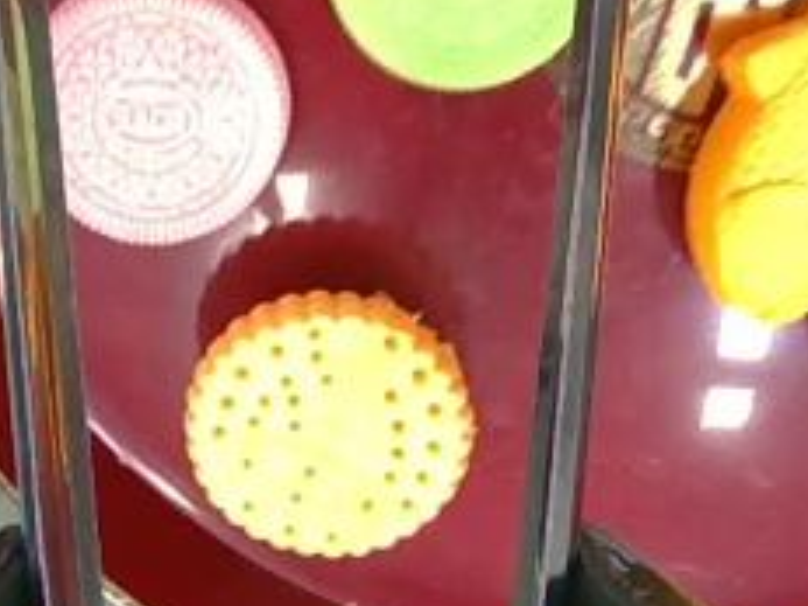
Query: With the camera turned upside down around its lens axis, which side of the round tan-orange dotted cookie at (330, 411) would the pink round cookie at (169, 68) be on, right or left?
Result: right
Query: If I want to set a napkin beside the round tan-orange dotted cookie at (330, 411) on the side facing the orange shaped cookie at (806, 173), which side of the round tan-orange dotted cookie at (330, 411) is that in the image, left or right?
Result: right
Query: Which way, right or left, should the view swing so the shot moves off the pink round cookie at (169, 68) and onto the orange shaped cookie at (806, 173)?
Result: right
Query: Which of the pink round cookie at (169, 68) or the orange shaped cookie at (806, 173) leaves more empty space between itself and the bottom of the image?
Result: the pink round cookie
